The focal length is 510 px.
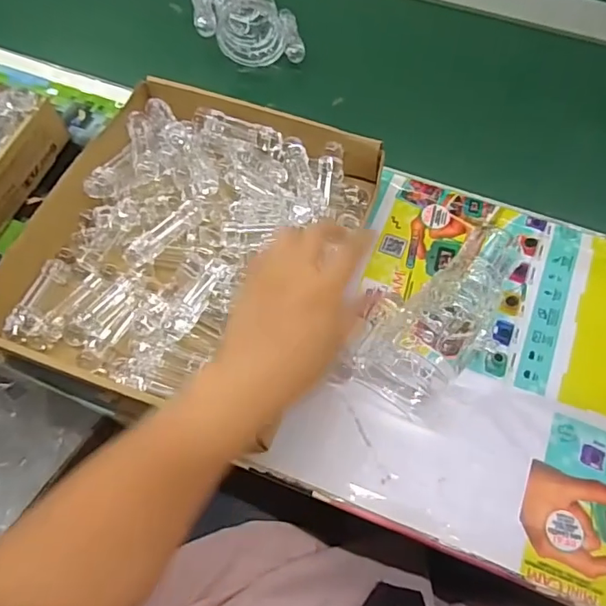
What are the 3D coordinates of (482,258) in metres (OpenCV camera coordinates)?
(0.161, -0.039, 0.441)

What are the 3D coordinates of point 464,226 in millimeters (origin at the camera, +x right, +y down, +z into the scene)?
(167, -78, 508)

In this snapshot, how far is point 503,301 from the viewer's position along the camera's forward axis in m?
0.475

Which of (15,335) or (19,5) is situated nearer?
(15,335)

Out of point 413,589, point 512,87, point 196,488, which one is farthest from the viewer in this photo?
point 512,87

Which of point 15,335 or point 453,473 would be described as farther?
point 15,335

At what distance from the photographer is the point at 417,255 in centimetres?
50.1

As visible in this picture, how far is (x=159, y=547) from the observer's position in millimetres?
324

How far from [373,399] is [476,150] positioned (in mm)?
561

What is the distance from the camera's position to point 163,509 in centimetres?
32.3

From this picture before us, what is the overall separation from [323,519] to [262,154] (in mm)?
381

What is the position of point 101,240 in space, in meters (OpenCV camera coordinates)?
(-0.188, -0.059, 0.509)

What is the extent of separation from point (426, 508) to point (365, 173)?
12.27 inches

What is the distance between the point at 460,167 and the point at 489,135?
2.91 inches

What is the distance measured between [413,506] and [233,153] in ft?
1.203

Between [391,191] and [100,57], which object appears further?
[100,57]

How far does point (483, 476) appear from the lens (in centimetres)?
40.7

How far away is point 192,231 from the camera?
1.658ft

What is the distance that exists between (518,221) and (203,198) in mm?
315

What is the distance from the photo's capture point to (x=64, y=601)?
0.302 meters

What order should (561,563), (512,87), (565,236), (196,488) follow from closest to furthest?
(196,488), (561,563), (565,236), (512,87)

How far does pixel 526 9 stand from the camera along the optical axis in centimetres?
68.7

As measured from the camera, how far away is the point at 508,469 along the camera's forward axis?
40.6 cm
